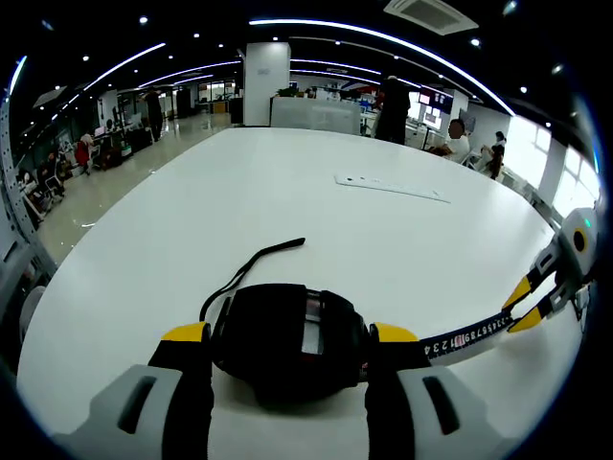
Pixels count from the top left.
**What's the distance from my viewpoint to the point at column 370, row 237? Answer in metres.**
0.272 metres

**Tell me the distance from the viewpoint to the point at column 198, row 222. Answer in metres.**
0.275 metres

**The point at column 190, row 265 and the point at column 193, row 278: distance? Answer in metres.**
0.021 metres

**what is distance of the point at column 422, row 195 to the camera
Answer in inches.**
15.9 inches

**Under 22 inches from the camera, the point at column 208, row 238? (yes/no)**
yes

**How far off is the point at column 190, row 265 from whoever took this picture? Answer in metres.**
0.211 metres

